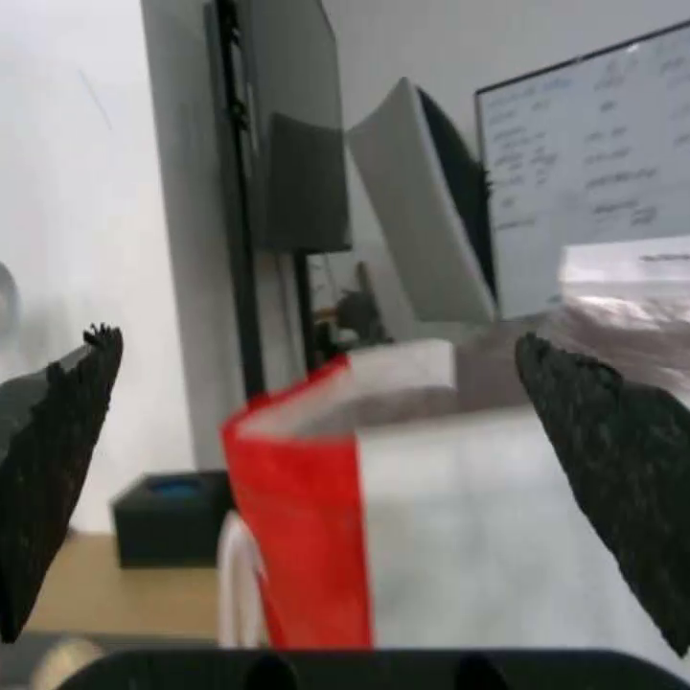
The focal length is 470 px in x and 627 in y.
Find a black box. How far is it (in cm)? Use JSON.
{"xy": [169, 516], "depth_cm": 80.1}
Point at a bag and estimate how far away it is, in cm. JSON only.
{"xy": [411, 516], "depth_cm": 19.2}
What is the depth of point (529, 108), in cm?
239.4
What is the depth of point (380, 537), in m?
0.195
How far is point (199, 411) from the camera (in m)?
0.959
